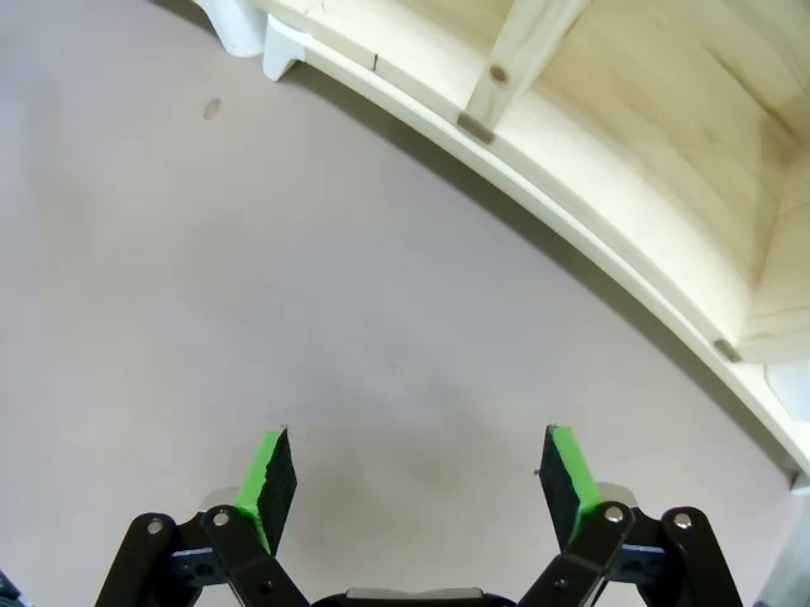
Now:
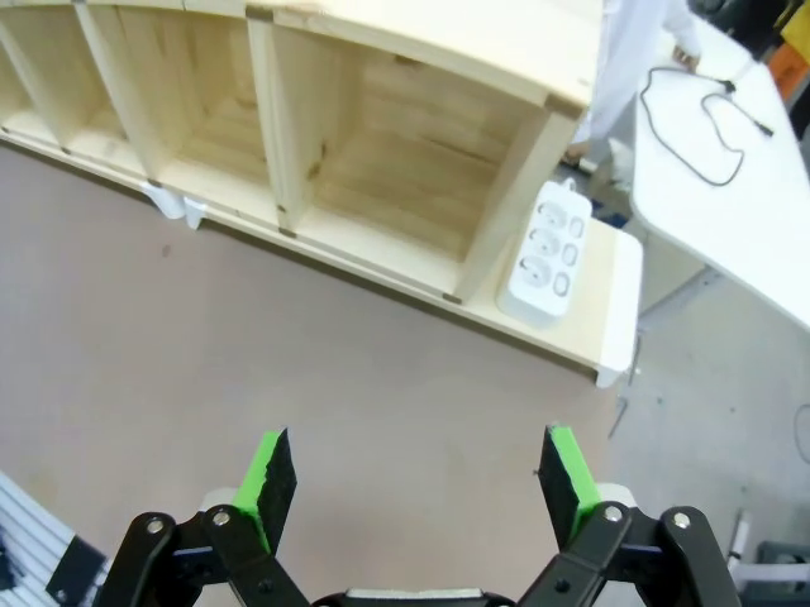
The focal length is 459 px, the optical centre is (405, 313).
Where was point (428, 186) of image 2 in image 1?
[714, 131]
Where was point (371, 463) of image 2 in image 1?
[507, 580]
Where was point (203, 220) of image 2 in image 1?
[294, 65]
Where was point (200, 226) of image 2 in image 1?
[284, 77]
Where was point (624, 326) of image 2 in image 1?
out of view
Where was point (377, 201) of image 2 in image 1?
[643, 125]
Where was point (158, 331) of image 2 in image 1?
[165, 259]
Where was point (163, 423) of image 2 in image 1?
[148, 438]
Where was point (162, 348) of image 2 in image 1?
[166, 293]
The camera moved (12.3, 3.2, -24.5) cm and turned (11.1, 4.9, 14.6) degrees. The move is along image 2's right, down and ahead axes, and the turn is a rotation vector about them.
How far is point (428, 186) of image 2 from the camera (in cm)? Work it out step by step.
Same point in image 1: (714, 131)
Lens distortion: too large to triangulate
Depth by eye ≈ 51.8 cm
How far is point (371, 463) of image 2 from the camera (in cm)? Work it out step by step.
Same point in image 1: (507, 580)
Lens distortion: too large to triangulate
Depth by eye ≈ 46.0 cm
